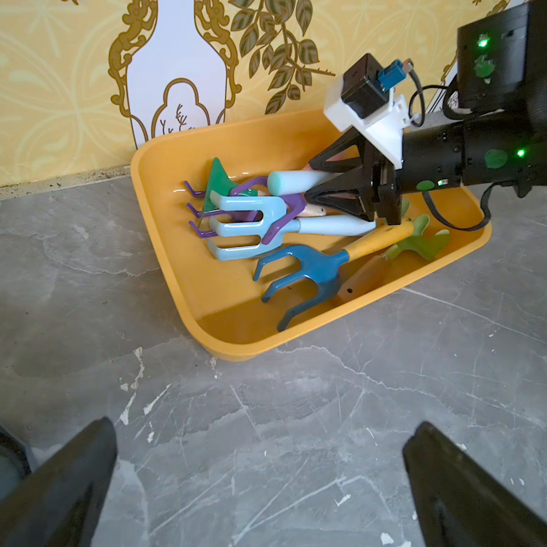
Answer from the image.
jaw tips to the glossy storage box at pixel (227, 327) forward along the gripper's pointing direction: 7 inches.
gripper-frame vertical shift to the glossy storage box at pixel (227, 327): Down 4 inches.
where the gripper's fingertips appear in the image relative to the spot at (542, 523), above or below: Above.
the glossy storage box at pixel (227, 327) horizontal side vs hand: Left.
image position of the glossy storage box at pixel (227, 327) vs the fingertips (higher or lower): Higher.
